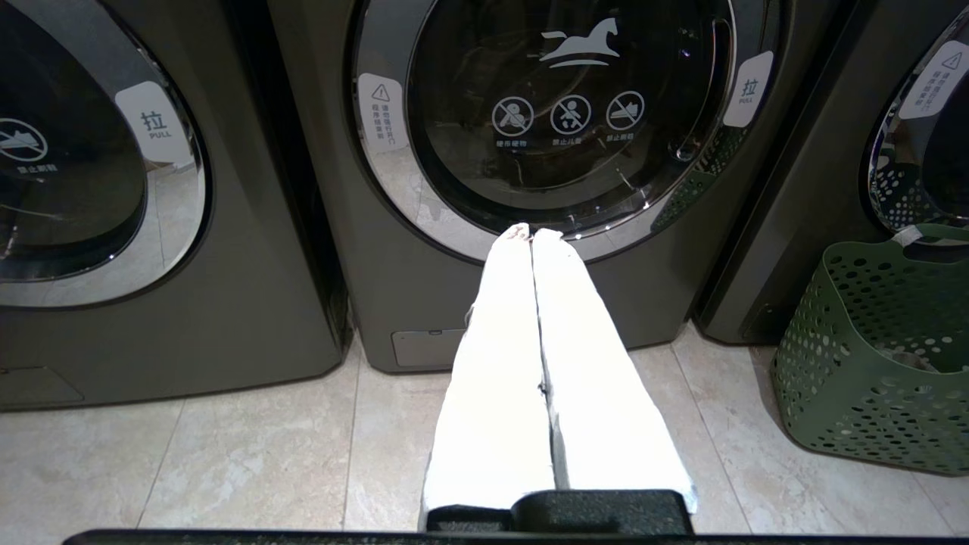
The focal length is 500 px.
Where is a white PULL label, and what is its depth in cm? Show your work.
Pixel: (378, 89)
Endpoints: (377, 75), (387, 150)
Span in the image = √((387 - 377)² + (150 - 75)²) = 76 px
True span ≈ 9.0 cm
Depth = focal length × true span / span in the image = 500 × 9.0 / 76 = 59.2 cm
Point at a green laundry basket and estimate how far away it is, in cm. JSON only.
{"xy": [873, 353], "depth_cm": 68.4}
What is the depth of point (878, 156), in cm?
71.6
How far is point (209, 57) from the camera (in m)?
0.551
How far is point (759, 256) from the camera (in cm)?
88.6
